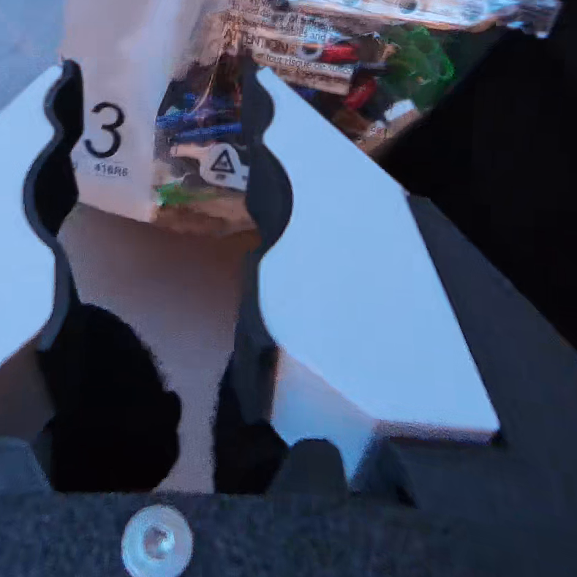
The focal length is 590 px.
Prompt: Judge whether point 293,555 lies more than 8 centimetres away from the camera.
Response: no

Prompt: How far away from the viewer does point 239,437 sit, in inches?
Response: Point 239,437 appears at a camera distance of 10 inches.

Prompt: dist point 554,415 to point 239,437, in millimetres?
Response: A string stretched from point 554,415 to point 239,437 would measure 188 millimetres.

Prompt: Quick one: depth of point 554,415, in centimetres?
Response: From the viewpoint of this photo, point 554,415 is 8 centimetres away.

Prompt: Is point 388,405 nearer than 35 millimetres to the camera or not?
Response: no

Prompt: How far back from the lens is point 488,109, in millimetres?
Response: Seen from the camera, point 488,109 lies at a depth of 297 millimetres.

